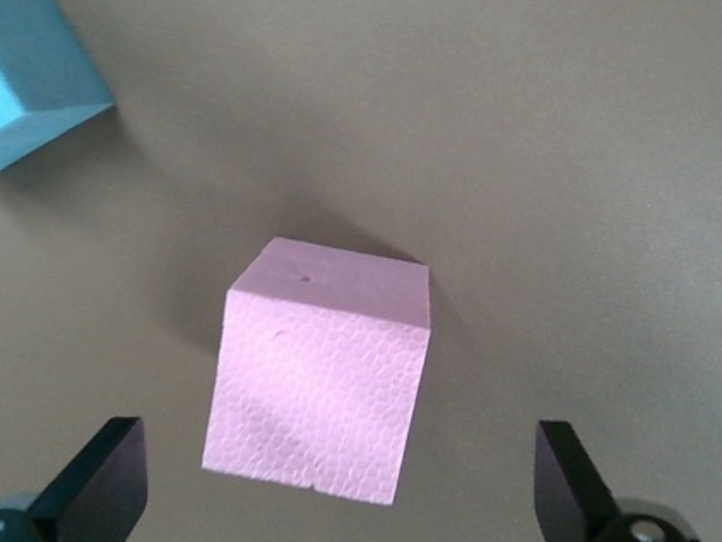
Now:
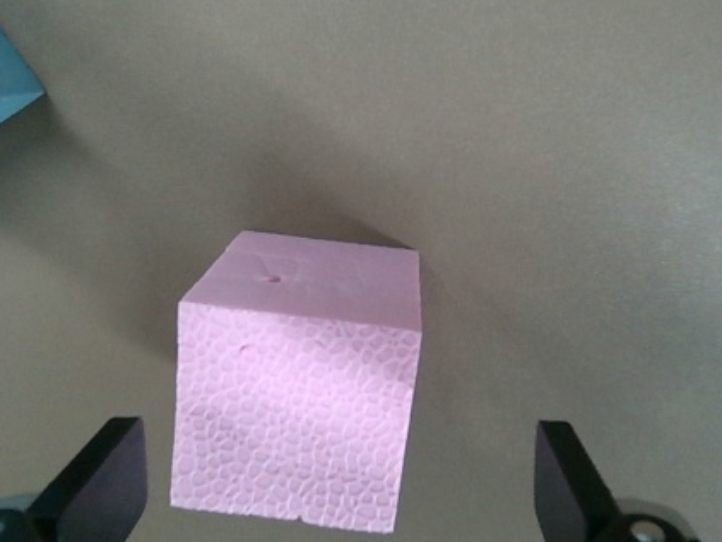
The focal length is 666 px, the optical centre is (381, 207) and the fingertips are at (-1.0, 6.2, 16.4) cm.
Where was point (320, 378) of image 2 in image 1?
[341, 364]
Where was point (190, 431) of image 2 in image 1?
[226, 402]
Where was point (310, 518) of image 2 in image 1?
[321, 487]
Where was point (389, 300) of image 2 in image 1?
[402, 303]
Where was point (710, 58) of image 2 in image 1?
[692, 117]
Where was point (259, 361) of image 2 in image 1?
[290, 345]
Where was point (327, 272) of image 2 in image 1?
[350, 277]
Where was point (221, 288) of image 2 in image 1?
[261, 281]
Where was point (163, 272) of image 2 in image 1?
[201, 269]
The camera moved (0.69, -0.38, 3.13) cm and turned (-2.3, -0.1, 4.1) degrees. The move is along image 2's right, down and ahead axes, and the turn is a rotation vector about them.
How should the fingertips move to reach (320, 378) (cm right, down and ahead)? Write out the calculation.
In image 1: (341, 364)
Lens distortion: small
Corrected for the turn = (341, 364) rotated by (2.3, 0.1, -4.1) degrees = (353, 338)
Disparity in y = 338 - 378 = -40 px
Pixels from centre = 338 - 207 = 131 px
Depth = (focal length * move down - pixels from centre * move ahead) / disparity = (666 * (-0.38) - 131 * 3.13) / (-40) = (-253.08 - 410.03) / (-40) = -663.11 / (-40) = 16.6 cm
Right of the camera = (x - centre x) * depth / focal length = (320 - 381) * 16.6 / 666 = -1.5 cm
Down from the camera = (y - centre y) * depth / focal length = (378 - 207) * 16.6 / 666 = 4.3 cm
Offset = (right, down, depth) - fingertips = (-1.5, 4.3, 16.6) - (-1.0, 6.2, 16.4) = (-0.5, -1.9, 0.2) cm
If I closed now, would that point be between the fingertips? no
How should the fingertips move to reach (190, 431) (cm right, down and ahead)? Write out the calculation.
In image 1: (226, 402)
Lens distortion: small
Corrected for the turn = (226, 402) rotated by (2.3, 0.1, -4.1) degrees = (242, 384)
Disparity in x = 242 - 190 = 52 px
Pixels from centre = 242 - 381 = -139 px
Depth = (focal length * move right - pixels from centre * move ahead) / disparity = (666 * 0.69 - (-139) * 3.13) / 52 = (459.54 - (-435.07)) / 52 = 894.61 / 52 = 17.2 cm
Right of the camera = (x - centre x) * depth / focal length = (190 - 381) * 17.2 / 666 = -4.9 cm
Down from the camera = (y - centre y) * depth / focal length = (431 - 207) * 17.2 / 666 = 5.8 cm
Offset = (right, down, depth) - fingertips = (-4.9, 5.8, 17.2) - (-1.0, 6.2, 16.4) = (-3.9, -0.4, 0.8) cm
If I closed now, would that point be between the fingertips? maybe
